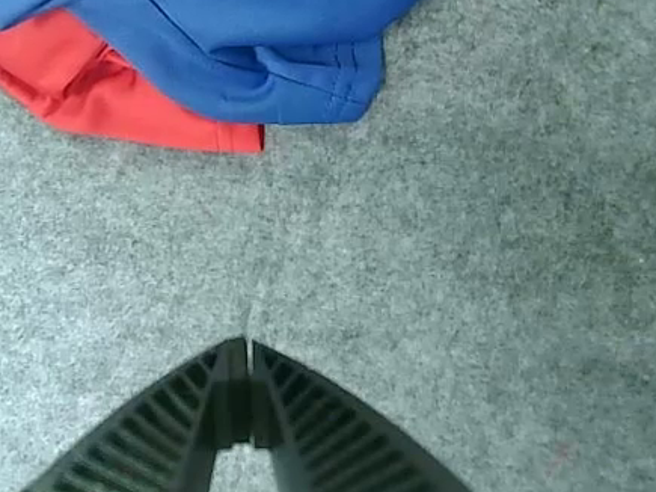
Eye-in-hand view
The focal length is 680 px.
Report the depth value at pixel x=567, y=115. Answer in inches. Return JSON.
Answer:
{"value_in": 11}
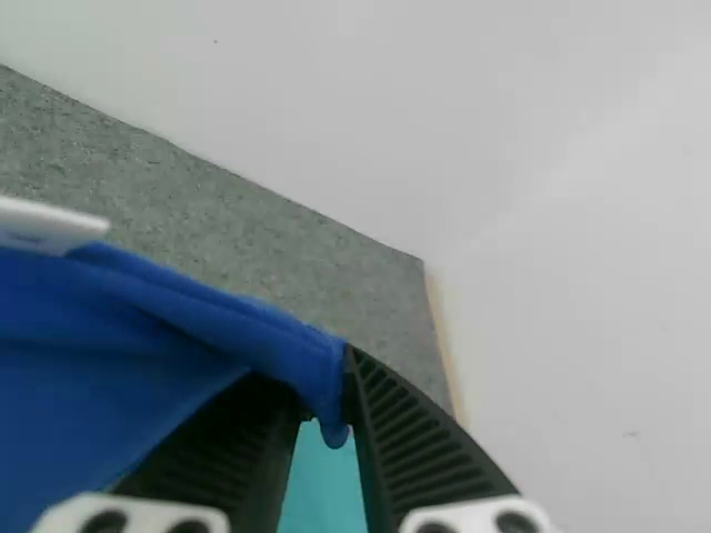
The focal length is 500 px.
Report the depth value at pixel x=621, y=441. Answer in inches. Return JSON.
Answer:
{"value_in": 19}
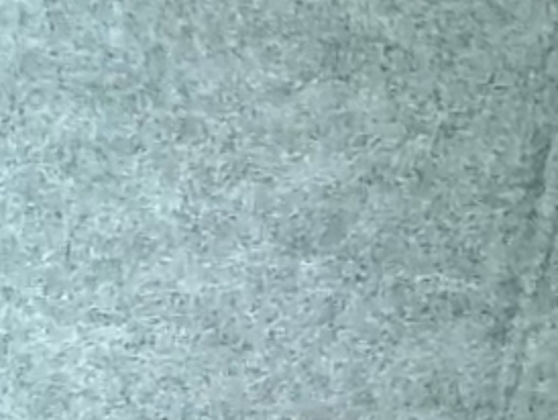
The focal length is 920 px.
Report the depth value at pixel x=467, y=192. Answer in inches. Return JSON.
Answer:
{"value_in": 10}
